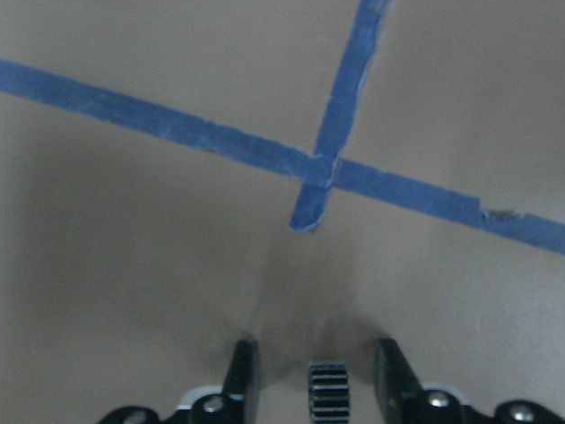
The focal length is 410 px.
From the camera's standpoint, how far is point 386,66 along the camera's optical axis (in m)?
0.132

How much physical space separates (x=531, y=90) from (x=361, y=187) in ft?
0.207

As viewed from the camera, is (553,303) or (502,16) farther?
(553,303)

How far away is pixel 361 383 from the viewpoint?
0.155 meters

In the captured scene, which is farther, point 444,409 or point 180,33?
point 180,33

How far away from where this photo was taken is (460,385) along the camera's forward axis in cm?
15.6

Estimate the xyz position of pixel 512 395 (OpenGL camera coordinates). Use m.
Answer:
(0.088, -0.070, -0.157)

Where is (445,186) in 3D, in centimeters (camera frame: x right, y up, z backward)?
(5.5, 0.9, -14.0)

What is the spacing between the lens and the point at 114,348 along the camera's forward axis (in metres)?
0.151

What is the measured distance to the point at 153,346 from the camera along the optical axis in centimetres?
15.1

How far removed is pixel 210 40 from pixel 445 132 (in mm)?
81

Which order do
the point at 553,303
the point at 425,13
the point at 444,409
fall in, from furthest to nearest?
the point at 553,303 → the point at 425,13 → the point at 444,409

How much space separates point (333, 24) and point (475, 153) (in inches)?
2.49

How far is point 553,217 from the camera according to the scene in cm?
14.3

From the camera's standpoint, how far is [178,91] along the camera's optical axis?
0.133 metres

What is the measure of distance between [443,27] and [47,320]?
0.167 meters

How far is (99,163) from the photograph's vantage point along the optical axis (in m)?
0.137

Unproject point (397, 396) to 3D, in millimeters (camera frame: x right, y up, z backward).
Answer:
(35, -56, -126)

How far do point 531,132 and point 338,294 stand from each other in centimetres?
8.5

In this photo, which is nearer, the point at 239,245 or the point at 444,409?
the point at 444,409

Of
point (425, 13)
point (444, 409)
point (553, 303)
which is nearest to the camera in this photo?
point (444, 409)

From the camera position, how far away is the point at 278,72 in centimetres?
13.2

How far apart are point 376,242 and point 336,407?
61 mm
